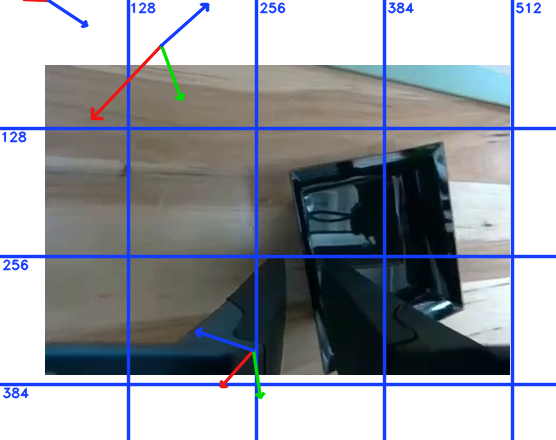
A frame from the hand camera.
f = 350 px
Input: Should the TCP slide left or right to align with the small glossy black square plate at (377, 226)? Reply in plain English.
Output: Confirmed: right.
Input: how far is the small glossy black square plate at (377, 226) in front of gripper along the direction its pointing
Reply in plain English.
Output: The small glossy black square plate at (377, 226): 0.9 cm.
